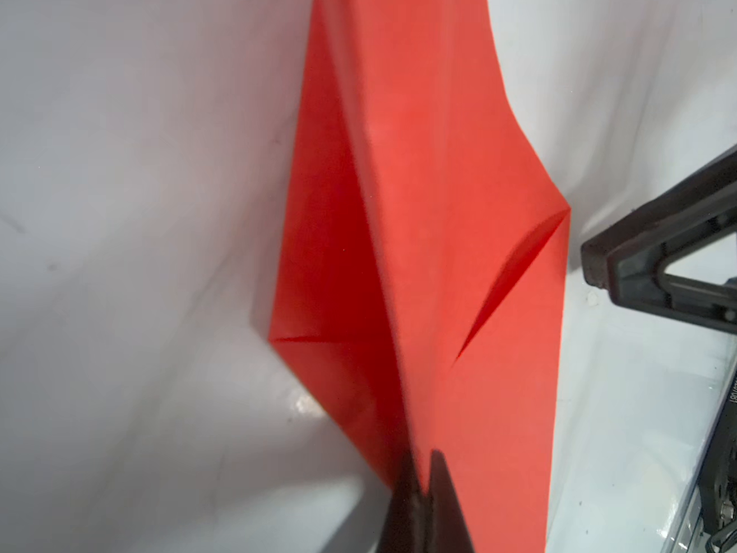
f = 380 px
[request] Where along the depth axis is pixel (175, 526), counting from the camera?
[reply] 7.3 cm
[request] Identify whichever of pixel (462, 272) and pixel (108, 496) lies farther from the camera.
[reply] pixel (462, 272)
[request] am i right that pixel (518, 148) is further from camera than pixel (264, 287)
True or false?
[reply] true
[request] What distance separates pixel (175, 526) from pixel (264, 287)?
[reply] 4.1 cm
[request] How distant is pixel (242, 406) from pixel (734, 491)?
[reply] 37.9 cm
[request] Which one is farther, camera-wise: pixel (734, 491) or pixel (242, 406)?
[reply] pixel (734, 491)
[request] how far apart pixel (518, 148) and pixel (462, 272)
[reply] 4.0 cm
